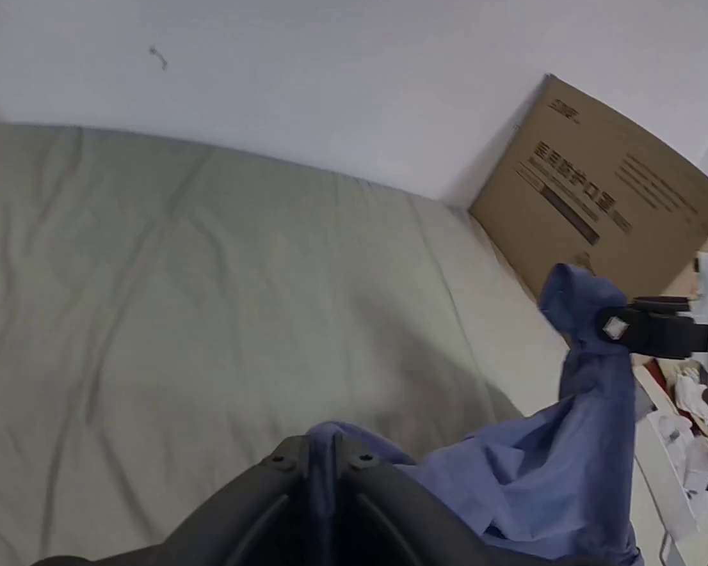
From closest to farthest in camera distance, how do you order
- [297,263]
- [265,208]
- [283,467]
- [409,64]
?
[283,467] < [297,263] < [265,208] < [409,64]

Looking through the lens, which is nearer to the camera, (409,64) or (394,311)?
(394,311)

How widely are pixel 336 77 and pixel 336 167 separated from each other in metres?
0.226

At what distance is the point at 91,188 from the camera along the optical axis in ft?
1.477

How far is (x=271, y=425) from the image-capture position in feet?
1.074

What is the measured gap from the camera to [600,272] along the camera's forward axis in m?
0.711

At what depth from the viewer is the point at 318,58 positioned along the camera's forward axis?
66.7 centimetres

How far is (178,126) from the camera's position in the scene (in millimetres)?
666

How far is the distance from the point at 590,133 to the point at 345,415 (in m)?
0.870

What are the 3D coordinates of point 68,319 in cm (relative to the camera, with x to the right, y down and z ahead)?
(-29.4, 3.7, 29.8)

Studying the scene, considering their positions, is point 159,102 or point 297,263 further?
point 159,102

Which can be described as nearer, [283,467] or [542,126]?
[283,467]

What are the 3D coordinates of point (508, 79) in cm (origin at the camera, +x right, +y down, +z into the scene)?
(42.0, -53.8, 82.1)

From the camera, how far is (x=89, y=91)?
534 millimetres

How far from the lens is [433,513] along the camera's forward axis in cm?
6.7

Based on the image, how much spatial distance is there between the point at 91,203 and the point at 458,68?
0.828 metres

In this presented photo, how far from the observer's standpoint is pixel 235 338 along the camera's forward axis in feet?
1.263

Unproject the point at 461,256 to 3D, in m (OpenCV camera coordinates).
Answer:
(0.245, -0.060, 0.804)

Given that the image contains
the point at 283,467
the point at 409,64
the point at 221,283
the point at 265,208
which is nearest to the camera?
the point at 283,467

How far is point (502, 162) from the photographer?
3.269 ft

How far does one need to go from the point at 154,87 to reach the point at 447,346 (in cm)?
73.1

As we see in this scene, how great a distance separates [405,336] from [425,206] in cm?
52.6

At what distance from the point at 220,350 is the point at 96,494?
19.4cm
